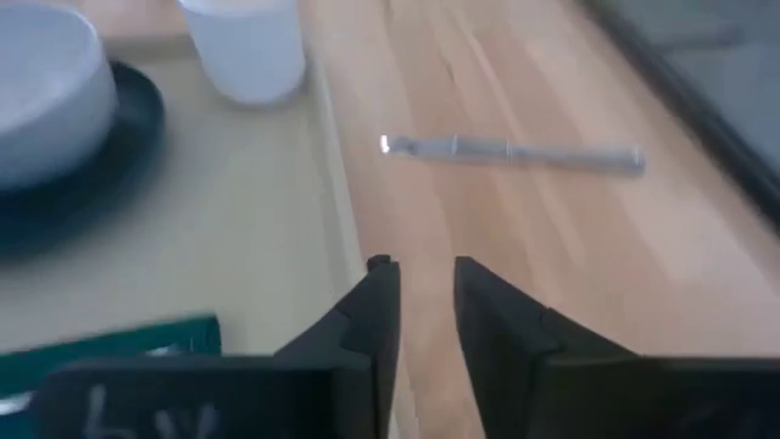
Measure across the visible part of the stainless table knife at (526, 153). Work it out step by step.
True size ≈ 22.2 cm
Edge pixels: (380, 144), (645, 162)
Apparent size = √((645 - 380)² + (162 - 144)²) = 266 px
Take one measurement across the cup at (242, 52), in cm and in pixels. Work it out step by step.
True size ≈ 7.9 cm
Edge pixels: (198, 52), (302, 52)
Apparent size = 302 - 198 = 104 px
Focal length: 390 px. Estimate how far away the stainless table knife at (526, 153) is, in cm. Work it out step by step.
Distance = focal length × true size / apparent size = 390 × 22.2 / 266 = 32.5 cm
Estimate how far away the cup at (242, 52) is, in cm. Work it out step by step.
Distance = focal length × true size / apparent size = 390 × 7.9 / 104 = 29.6 cm
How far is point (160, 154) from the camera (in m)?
0.309
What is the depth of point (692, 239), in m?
0.283
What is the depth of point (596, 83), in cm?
38.5
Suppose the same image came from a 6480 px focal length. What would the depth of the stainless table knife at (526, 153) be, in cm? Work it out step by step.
Distance = focal length × true size / apparent size = 6480 × 22.2 / 266 = 540.8 cm
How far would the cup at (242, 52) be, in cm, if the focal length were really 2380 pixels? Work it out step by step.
Distance = focal length × true size / apparent size = 2380 × 7.9 / 104 = 180.8 cm
